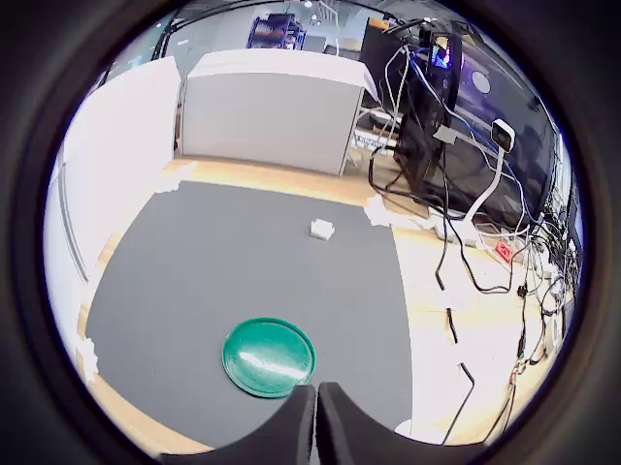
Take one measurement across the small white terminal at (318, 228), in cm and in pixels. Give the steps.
Actual size: about 3.3 cm
Endpoints: (309, 226), (334, 232)
Size in pixels = sqrt((334 - 309)^2 + (232 - 226)^2) = 26 px
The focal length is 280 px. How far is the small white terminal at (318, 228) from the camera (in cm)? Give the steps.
Depth = focal length * actual size / size in pixels = 280 * 3.3 / 26 = 35.5 cm
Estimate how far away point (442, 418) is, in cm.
17.9
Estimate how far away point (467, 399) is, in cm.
19.5
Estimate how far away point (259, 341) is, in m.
0.236
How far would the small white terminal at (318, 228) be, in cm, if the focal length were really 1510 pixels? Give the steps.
Depth = focal length * actual size / size in pixels = 1510 * 3.3 / 26 = 191.7 cm
